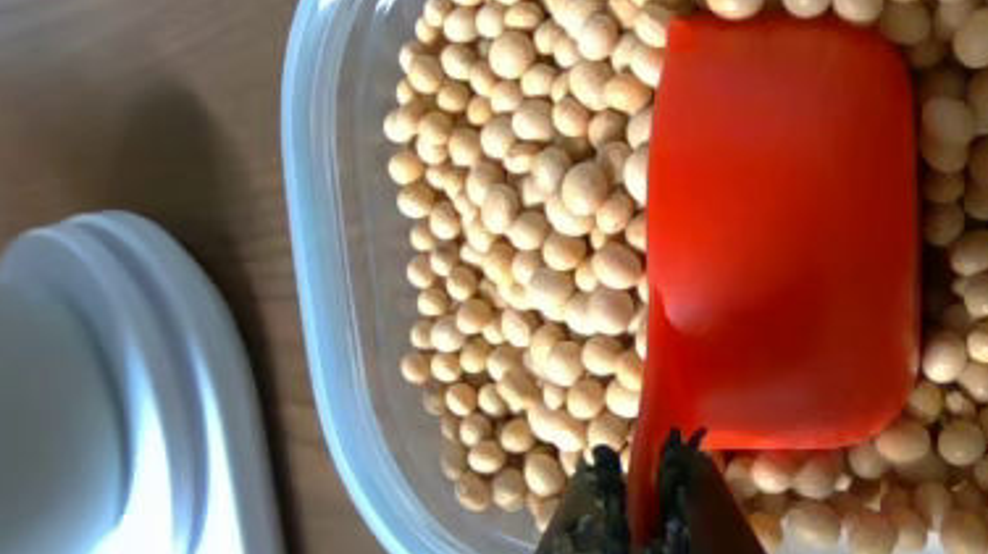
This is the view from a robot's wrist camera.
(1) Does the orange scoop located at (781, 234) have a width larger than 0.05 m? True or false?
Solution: False.
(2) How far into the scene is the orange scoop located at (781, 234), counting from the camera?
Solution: 102 mm.
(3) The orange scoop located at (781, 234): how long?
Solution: 54 mm.
